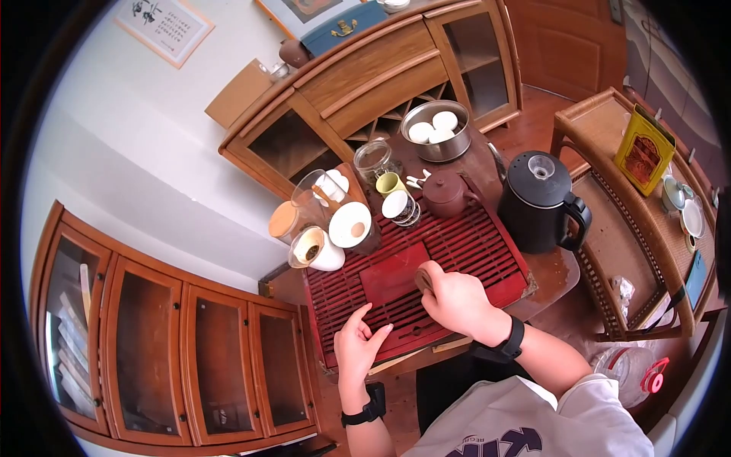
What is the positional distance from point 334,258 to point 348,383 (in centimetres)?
23.3

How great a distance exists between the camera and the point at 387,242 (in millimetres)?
458

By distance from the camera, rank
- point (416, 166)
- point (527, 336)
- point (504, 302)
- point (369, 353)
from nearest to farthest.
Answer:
1. point (527, 336)
2. point (504, 302)
3. point (369, 353)
4. point (416, 166)

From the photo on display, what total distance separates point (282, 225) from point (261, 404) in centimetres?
91.1

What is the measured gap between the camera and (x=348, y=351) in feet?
1.153

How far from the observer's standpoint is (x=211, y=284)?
87.7cm

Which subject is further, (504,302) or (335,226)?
(335,226)

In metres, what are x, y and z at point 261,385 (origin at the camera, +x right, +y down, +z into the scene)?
(-0.547, 0.665, 0.877)

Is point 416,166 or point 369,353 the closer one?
point 369,353

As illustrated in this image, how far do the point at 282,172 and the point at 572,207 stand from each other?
119.8 cm

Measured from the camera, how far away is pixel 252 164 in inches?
35.85

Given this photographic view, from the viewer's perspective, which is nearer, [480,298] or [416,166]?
[480,298]

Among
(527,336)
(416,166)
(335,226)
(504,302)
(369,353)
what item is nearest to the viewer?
(527,336)

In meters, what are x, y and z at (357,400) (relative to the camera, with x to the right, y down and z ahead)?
(-0.031, 0.252, 0.323)

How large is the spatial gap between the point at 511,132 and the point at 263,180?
4.823ft

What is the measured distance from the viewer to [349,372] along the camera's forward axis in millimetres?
337

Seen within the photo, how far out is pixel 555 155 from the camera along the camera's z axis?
511 mm

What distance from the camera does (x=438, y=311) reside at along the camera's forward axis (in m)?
0.305

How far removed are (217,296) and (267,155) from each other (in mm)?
809

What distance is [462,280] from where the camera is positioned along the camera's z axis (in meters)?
0.301

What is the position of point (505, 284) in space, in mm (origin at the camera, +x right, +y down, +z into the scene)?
(207, 60, 331)

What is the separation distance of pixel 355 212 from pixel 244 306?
3.028 feet

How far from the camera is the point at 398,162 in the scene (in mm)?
561
